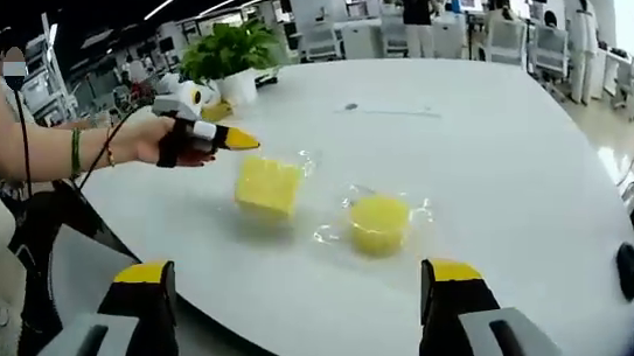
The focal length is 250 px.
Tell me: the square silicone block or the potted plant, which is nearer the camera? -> the square silicone block
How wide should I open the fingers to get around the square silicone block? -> 0.09 m
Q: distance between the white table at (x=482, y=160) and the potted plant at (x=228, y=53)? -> 0.77 m
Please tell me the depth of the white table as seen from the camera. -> 0.36 m
